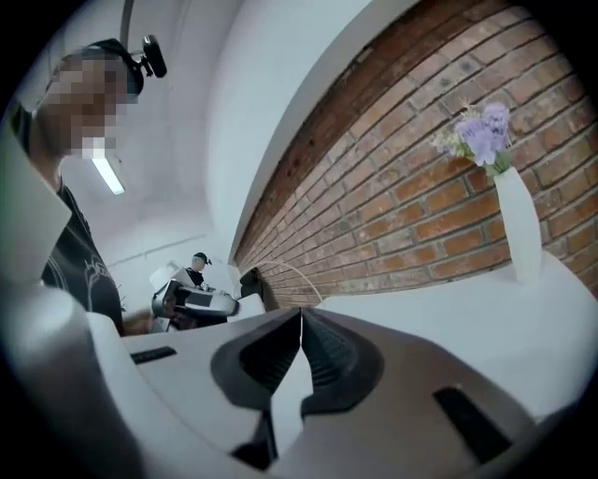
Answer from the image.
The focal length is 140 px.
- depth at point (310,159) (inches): 21.1
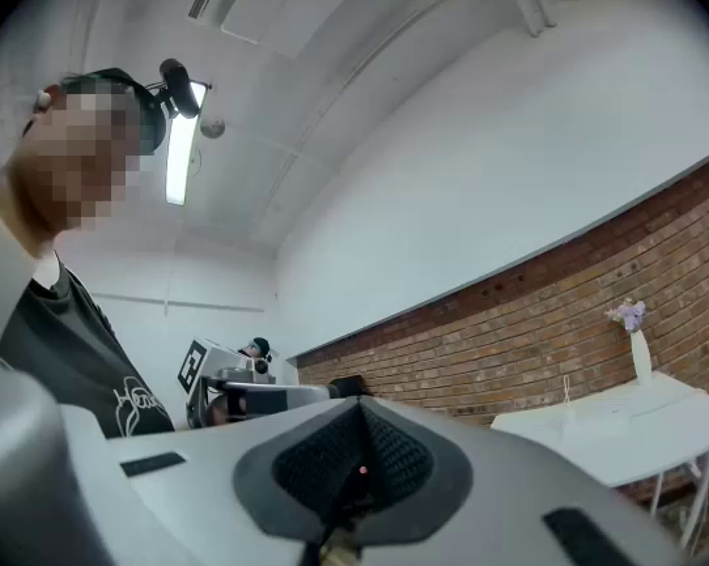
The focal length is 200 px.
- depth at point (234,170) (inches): 70.6
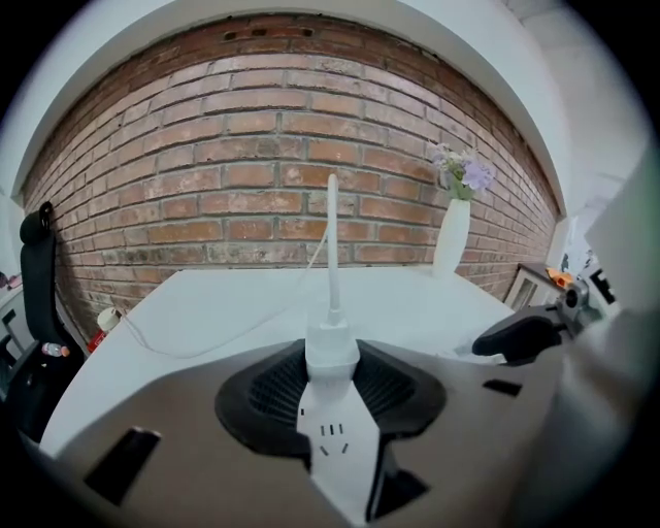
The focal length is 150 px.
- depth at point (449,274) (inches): 14.4
